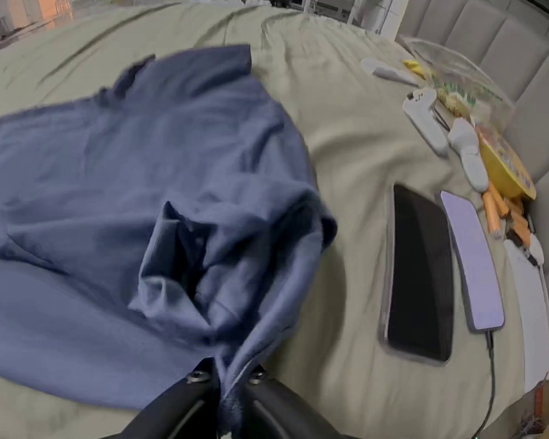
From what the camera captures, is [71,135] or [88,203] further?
[71,135]

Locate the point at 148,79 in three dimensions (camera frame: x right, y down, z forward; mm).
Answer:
(-134, -168, 232)

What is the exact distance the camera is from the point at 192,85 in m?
0.245

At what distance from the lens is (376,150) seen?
0.854ft

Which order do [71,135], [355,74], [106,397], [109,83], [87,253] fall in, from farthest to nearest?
[355,74] → [109,83] → [71,135] → [87,253] → [106,397]

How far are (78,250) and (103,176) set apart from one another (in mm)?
75

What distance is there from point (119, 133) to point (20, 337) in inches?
8.02

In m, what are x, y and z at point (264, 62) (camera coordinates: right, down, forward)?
(-0.005, -0.230, 0.321)

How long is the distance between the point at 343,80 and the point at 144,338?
0.400 metres

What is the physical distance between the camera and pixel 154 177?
0.188 metres

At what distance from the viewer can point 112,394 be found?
4.00 inches

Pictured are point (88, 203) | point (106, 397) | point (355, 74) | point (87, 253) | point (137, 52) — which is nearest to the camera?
point (106, 397)

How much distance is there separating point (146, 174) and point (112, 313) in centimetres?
11.7

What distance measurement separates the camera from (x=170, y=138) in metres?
0.209

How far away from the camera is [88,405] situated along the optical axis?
0.310ft

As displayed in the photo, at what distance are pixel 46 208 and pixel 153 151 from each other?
0.365 ft

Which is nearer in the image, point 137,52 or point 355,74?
point 137,52

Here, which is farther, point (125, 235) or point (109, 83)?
point (109, 83)

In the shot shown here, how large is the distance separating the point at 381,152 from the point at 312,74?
0.512 feet

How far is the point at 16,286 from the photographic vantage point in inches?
4.46

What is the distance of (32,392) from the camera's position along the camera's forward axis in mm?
82

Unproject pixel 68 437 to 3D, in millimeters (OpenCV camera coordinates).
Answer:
(-130, 141, 76)

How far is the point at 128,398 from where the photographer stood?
0.103 metres
